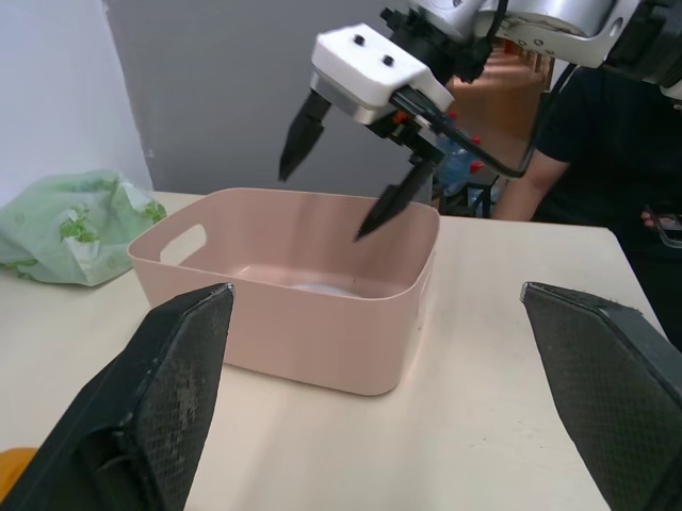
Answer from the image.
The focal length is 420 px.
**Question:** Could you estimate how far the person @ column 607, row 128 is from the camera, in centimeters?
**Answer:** 80.3 centimeters

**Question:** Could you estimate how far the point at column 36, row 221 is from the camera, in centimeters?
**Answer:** 46.0 centimeters

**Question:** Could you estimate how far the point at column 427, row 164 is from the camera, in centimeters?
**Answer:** 26.1 centimeters

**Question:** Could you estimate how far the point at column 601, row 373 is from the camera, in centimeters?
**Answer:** 7.2 centimeters

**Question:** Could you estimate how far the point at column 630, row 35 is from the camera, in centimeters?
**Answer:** 24.4 centimeters

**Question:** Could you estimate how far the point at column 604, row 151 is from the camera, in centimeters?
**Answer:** 81.7 centimeters

